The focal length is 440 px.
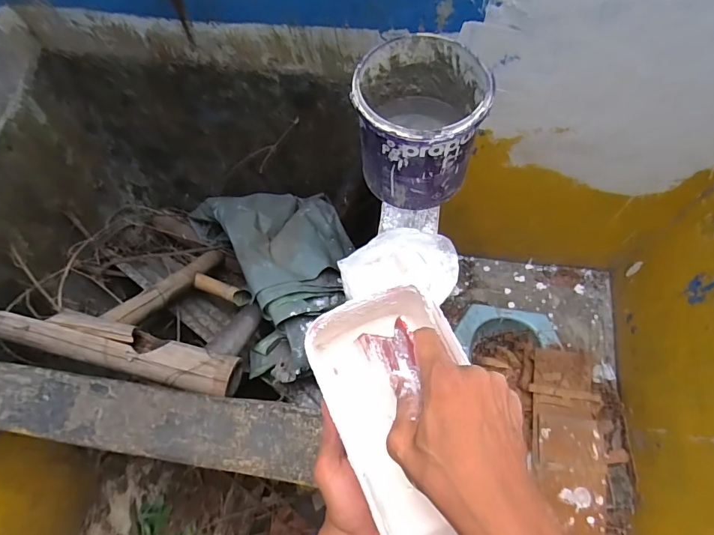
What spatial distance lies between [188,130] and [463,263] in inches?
37.19

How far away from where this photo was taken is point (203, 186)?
56.88 inches

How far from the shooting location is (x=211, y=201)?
1217 millimetres

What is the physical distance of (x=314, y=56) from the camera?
878 millimetres

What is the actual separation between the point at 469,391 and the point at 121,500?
4.488 ft

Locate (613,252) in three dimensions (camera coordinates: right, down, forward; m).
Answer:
(0.830, -0.050, 1.376)

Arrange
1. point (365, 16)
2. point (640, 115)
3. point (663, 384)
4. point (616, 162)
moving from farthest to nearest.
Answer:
point (663, 384) → point (616, 162) → point (640, 115) → point (365, 16)

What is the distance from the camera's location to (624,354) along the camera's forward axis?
50.09 inches

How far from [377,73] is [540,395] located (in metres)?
1.01

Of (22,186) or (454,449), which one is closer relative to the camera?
(454,449)

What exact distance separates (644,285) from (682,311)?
188 millimetres

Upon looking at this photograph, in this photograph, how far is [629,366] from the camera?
1231 millimetres

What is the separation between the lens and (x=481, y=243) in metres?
1.57

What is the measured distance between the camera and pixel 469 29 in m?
0.76

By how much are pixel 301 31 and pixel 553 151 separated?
61.5 centimetres

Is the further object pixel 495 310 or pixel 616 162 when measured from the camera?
pixel 495 310

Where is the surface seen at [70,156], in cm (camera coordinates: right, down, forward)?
(-69.8, -27.3, 109.8)

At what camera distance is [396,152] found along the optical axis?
607 mm

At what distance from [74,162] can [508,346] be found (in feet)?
4.32

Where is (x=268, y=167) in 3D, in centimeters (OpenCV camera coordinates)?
(-24.3, -27.6, 121.5)

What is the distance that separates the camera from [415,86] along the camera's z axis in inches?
28.35

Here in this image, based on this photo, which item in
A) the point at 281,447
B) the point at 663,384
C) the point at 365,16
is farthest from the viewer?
the point at 663,384

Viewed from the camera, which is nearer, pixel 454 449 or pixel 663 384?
pixel 454 449
